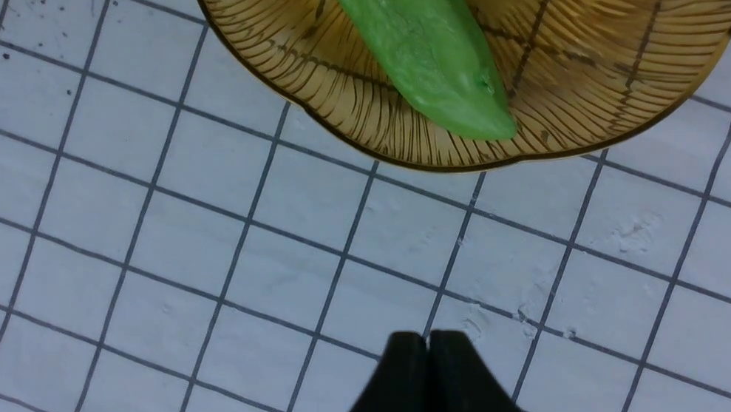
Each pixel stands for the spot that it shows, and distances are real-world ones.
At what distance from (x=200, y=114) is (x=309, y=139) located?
0.054 metres

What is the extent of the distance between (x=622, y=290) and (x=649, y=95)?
0.291ft

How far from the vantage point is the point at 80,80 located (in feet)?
1.090

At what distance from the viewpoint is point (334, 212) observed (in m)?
0.318

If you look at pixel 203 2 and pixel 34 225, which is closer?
pixel 203 2

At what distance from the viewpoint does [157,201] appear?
1.079ft

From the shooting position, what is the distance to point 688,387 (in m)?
0.298

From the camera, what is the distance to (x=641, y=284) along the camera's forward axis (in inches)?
11.79

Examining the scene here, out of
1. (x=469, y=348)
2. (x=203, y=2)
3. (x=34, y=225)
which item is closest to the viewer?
(x=469, y=348)

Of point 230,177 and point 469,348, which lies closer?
point 469,348

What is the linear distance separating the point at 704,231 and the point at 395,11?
0.169 meters

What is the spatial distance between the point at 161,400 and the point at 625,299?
22.5 centimetres

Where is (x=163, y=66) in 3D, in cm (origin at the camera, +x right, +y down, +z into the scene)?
(-9.6, -6.6, 32.7)

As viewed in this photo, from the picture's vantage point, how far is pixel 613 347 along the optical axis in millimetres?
302

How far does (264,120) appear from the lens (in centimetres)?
32.1

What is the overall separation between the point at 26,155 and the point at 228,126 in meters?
0.100

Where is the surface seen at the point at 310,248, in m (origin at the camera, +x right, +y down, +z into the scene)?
(-0.026, 0.020, 0.320)

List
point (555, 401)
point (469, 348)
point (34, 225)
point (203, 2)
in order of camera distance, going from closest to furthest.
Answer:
point (469, 348) → point (203, 2) → point (555, 401) → point (34, 225)

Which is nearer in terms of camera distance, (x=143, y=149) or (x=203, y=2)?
(x=203, y=2)

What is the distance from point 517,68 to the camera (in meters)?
0.303

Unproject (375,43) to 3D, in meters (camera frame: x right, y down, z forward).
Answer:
(0.004, -0.066, 0.273)

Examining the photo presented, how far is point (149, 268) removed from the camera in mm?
330

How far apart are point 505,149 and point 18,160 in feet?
0.769
